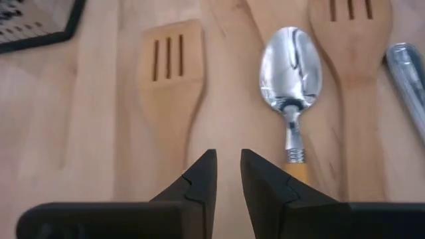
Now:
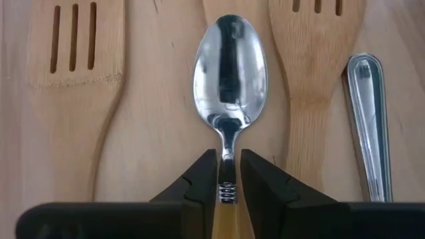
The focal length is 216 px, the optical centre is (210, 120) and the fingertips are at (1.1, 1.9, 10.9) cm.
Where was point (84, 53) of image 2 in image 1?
[175, 67]
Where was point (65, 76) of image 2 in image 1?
[163, 82]
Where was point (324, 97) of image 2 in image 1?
[370, 77]
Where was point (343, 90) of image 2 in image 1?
[386, 74]
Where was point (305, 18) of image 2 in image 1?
[342, 25]
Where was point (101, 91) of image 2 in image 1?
[189, 90]
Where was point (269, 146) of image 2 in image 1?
[328, 121]
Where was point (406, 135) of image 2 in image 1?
out of view
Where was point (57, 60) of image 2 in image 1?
[157, 73]
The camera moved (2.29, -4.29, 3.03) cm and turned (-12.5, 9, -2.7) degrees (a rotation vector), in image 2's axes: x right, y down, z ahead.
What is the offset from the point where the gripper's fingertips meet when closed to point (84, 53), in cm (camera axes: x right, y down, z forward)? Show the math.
Same point in image 1: (175, 67)
Lens distortion: small
With the camera's turn undone = (175, 67) rotated by (12.5, -9, 2.7) degrees = (138, 7)
Parallax in x = 138 - 84 = 54 px
Pixels from centre = 138 - 210 = -72 px
Depth = (focal length * move right - pixels from centre * move ahead) / parallax = (216 * 2.29 - (-72) * 3.03) / 54 = (494.64 - (-218.16)) / 54 = 712.8 / 54 = 13.2 cm
Right of the camera = (x - centre x) * depth / focal length = (84 - 210) * 13.2 / 216 = -7.7 cm
Down from the camera = (y - centre y) * depth / focal length = (53 - 120) * 13.2 / 216 = -4.1 cm
Offset = (right, down, depth) - fingertips = (-7.7, -4.1, 13.2) - (1.1, 1.9, 10.9) = (-8.8, -6.0, 2.3) cm
If I closed now, would that point be between the fingertips? no
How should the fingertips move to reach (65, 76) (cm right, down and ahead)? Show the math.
Same point in image 1: (163, 82)
Lens distortion: small
With the camera's turn undone = (163, 82) rotated by (12.5, -9, 2.7) degrees = (124, 24)
Parallax in x = 124 - 65 = 59 px
Pixels from centre = 124 - 210 = -86 px
Depth = (focal length * move right - pixels from centre * move ahead) / parallax = (216 * 2.29 - (-86) * 3.03) / 59 = (494.64 - (-260.58)) / 59 = 755.22 / 59 = 12.8 cm
Right of the camera = (x - centre x) * depth / focal length = (65 - 210) * 12.8 / 216 = -8.6 cm
Down from the camera = (y - centre y) * depth / focal length = (76 - 120) * 12.8 / 216 = -2.6 cm
Offset = (right, down, depth) - fingertips = (-8.6, -2.6, 12.8) - (1.1, 1.9, 10.9) = (-9.7, -4.5, 1.9) cm
If I closed now, would that point be between the fingertips? no
